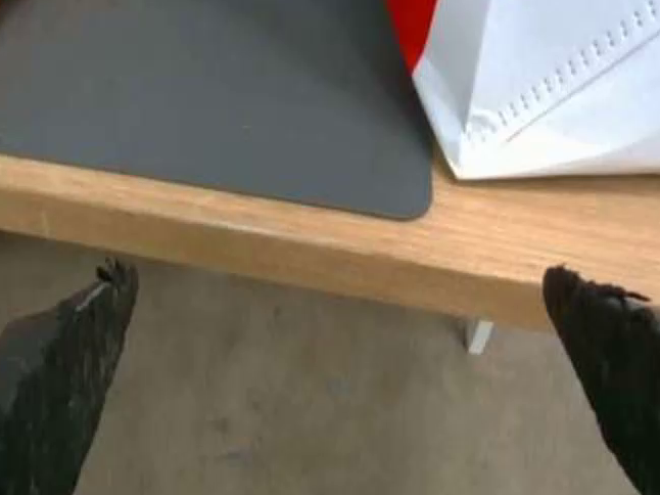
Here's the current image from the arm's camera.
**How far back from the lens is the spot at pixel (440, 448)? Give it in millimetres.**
1000 millimetres from the camera.

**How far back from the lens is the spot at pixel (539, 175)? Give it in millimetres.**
257 millimetres from the camera.

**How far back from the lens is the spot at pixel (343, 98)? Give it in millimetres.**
288 millimetres from the camera.

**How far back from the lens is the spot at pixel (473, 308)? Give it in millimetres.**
239 millimetres from the camera.

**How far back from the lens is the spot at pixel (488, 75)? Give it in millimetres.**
230 millimetres from the camera.

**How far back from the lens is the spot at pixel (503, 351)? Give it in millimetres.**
1161 millimetres from the camera.

